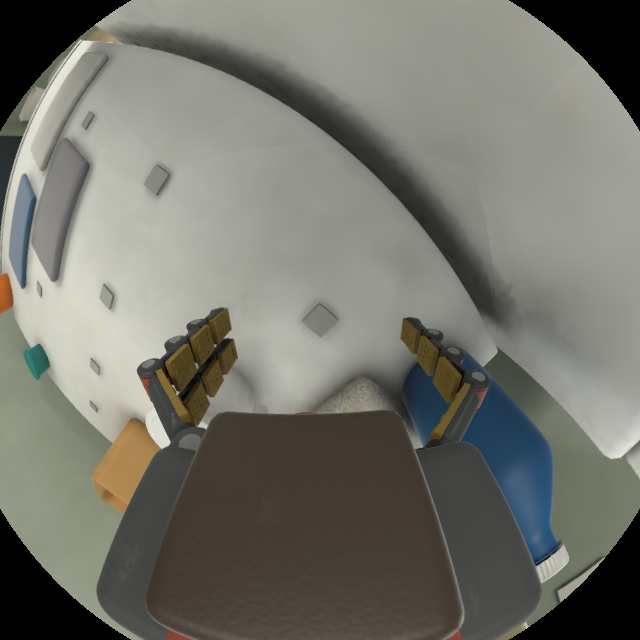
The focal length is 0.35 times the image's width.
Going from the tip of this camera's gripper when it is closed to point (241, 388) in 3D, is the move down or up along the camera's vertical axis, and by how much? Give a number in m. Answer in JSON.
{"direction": "down", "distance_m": 0.063}

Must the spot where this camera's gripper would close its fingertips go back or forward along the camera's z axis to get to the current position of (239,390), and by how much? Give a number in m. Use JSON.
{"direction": "forward", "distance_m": 0.042}

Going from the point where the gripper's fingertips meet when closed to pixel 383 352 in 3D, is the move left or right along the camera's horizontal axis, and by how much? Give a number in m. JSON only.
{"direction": "right", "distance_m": 0.069}

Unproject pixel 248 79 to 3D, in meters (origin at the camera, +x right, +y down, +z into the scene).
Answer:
(-0.092, -0.308, 0.155)

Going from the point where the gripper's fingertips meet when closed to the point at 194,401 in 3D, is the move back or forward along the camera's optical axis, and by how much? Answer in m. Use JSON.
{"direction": "back", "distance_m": 0.063}

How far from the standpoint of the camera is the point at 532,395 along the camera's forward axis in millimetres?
554

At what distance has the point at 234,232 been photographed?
0.177m

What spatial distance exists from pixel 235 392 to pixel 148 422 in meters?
0.096

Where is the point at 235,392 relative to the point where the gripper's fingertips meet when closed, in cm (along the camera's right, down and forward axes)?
(-8.1, 6.3, 3.4)

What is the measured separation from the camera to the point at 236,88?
0.388ft

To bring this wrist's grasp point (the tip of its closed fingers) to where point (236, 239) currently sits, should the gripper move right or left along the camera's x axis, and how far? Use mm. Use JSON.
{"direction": "left", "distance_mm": 71}

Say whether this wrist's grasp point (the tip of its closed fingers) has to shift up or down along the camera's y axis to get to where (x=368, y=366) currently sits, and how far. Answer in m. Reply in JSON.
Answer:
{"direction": "down", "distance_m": 0.041}

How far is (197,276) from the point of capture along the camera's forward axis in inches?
7.52

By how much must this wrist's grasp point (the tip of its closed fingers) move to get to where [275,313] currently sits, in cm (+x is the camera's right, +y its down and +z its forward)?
(-3.9, -1.4, 3.8)

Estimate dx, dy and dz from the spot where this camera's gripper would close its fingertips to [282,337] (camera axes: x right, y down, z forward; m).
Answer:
(-0.034, 0.009, 0.048)

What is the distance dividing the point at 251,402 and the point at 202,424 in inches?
3.29

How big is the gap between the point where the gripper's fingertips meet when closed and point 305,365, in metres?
0.074

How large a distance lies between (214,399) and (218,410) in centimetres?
1.2

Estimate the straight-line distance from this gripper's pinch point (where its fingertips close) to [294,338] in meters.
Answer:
0.055

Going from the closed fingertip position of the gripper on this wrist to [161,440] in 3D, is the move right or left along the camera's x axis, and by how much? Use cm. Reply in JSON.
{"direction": "left", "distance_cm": 15.8}
